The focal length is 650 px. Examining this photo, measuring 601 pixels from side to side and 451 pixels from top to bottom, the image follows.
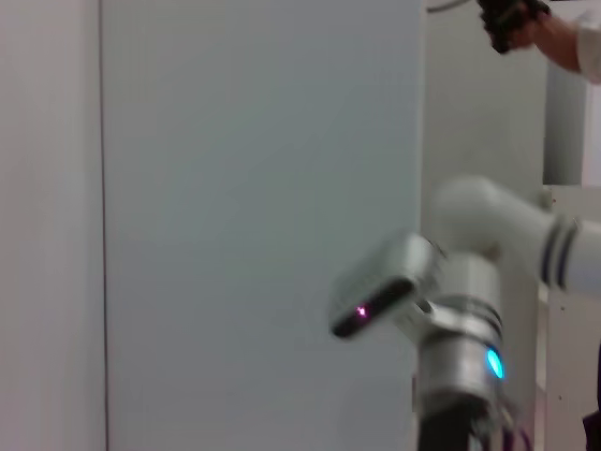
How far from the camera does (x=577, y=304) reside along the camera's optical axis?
160.7 cm

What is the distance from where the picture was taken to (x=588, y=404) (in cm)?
161.0

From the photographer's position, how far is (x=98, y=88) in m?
0.775

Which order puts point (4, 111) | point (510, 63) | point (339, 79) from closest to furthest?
point (4, 111) < point (339, 79) < point (510, 63)

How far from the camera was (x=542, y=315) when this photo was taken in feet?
5.405

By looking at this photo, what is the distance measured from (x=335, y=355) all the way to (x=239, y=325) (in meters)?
0.118

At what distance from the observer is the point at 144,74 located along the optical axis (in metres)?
0.768

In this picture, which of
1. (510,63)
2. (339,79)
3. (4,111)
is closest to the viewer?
(4,111)

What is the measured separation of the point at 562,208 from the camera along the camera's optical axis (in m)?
1.610

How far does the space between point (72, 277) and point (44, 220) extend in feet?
0.266

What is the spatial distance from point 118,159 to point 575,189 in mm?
1204

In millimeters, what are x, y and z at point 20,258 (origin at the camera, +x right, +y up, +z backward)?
(-272, -32, -635)

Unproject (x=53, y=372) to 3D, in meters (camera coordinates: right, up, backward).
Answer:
(-0.261, -0.155, -0.690)

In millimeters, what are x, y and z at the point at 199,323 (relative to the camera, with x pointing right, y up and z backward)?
(-122, -118, -784)

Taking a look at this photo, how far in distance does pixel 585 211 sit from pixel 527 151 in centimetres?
19.6

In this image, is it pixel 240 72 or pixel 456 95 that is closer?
pixel 240 72

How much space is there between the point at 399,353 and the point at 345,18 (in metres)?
0.384

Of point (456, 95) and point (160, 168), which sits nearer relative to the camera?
point (160, 168)

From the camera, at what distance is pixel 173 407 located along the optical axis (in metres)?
0.802

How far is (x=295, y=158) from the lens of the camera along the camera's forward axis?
749 millimetres

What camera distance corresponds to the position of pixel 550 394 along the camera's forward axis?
1638mm

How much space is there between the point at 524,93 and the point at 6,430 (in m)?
1.378

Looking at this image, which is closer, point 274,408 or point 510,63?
point 274,408
